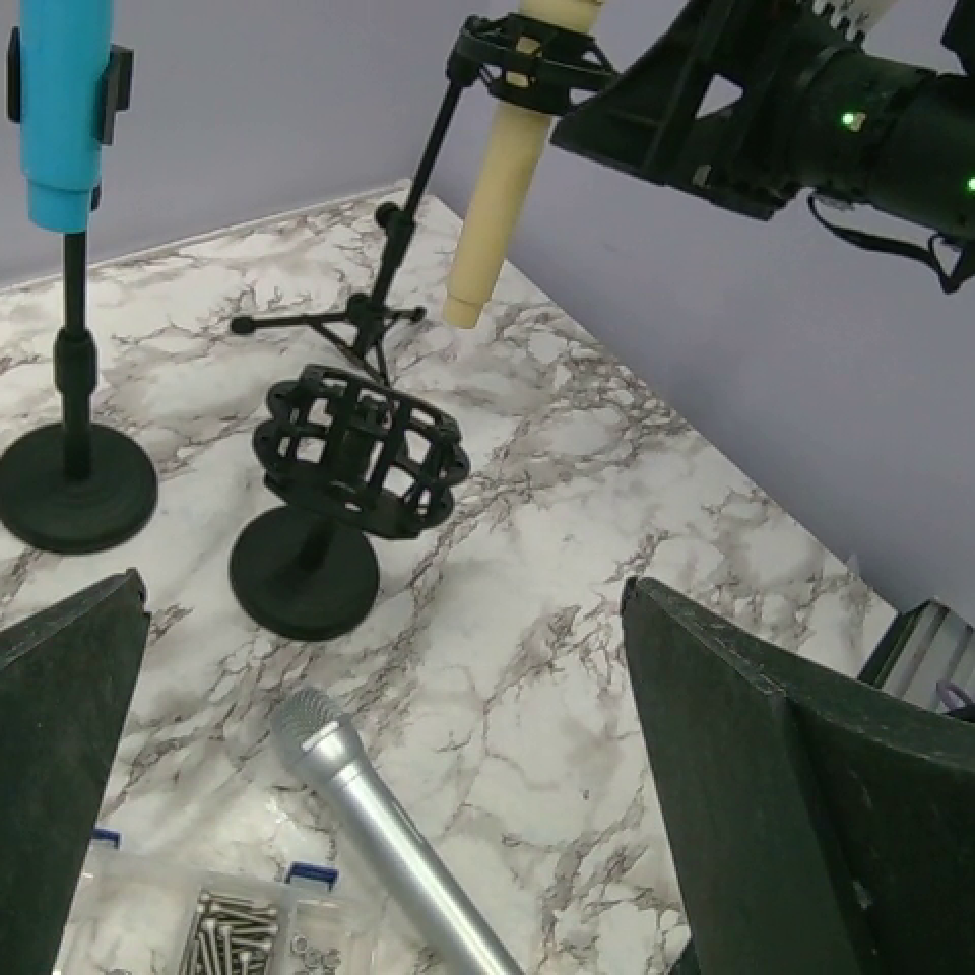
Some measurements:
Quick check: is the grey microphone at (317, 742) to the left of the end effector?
yes
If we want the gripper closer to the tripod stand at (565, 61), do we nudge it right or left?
right
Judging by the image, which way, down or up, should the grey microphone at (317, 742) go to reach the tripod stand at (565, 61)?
up
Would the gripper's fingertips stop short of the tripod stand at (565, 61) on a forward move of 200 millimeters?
yes
